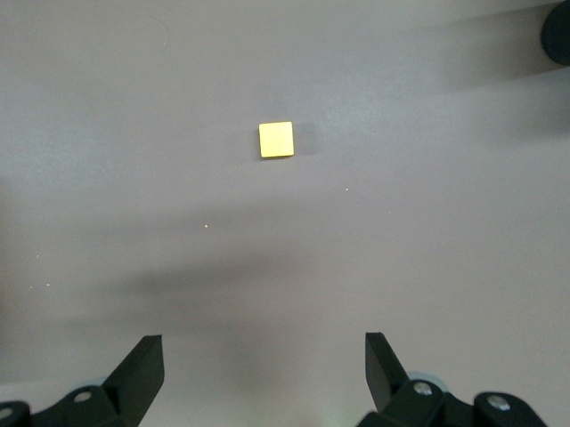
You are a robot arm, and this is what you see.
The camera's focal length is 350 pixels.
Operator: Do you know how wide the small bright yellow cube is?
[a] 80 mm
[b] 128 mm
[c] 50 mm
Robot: [c]
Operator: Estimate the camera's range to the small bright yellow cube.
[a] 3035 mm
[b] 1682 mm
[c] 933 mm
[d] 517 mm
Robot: [d]
